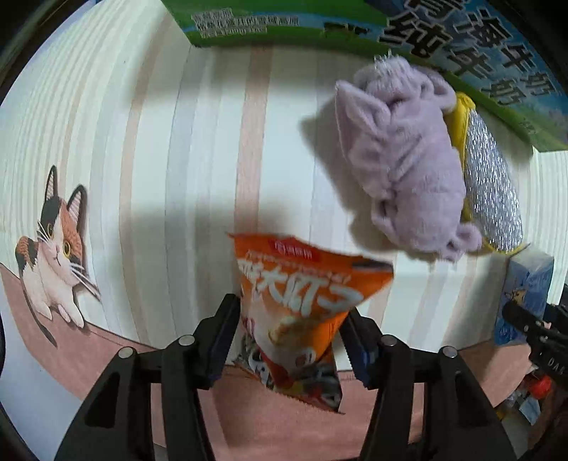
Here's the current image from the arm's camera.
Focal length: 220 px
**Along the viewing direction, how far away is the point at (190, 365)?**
About 6.1 cm.

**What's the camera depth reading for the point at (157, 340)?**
About 10.7 cm.

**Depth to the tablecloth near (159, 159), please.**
About 9.0 cm.

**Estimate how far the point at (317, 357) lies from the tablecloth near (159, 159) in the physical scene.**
About 11.4 cm.

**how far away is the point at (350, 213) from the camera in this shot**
About 9.4 cm.

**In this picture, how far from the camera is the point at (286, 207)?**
About 9.4 cm.

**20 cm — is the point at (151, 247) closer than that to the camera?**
Yes.

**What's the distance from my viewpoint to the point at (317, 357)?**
About 7.6 cm.

